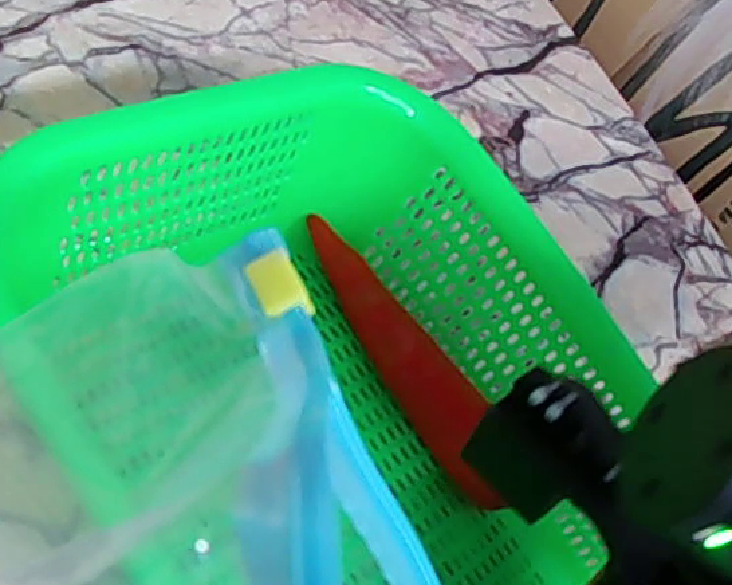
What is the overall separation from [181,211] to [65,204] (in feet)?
0.244

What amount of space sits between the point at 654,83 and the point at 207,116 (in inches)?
23.13

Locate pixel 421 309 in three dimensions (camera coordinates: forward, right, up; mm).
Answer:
(475, 29, -9)

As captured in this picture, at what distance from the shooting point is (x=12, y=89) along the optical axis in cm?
44.1

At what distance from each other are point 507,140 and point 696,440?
449 mm

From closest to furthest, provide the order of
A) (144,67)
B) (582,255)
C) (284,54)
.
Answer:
(144,67), (284,54), (582,255)

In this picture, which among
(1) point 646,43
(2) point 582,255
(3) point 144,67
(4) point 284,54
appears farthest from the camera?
(1) point 646,43

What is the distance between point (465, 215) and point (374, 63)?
210mm

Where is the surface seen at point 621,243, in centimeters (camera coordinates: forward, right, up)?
(64.9, 18.9, 3.7)

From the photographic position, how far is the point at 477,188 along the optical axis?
0.437 meters

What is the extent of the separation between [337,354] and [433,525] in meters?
0.098

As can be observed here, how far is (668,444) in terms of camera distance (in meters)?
0.230

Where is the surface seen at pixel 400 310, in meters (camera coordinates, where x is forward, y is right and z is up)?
(0.456, 0.017, -0.009)

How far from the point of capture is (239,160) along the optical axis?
40.4 cm

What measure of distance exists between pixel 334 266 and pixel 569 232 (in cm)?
22.4

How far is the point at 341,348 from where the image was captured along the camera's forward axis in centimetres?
45.3

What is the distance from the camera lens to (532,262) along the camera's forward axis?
42.8 centimetres

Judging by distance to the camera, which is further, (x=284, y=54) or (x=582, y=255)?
(x=582, y=255)

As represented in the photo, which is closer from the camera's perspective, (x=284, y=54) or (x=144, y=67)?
(x=144, y=67)

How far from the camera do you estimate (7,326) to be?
0.272 meters

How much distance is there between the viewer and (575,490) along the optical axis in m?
0.313

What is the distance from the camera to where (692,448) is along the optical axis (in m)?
0.219
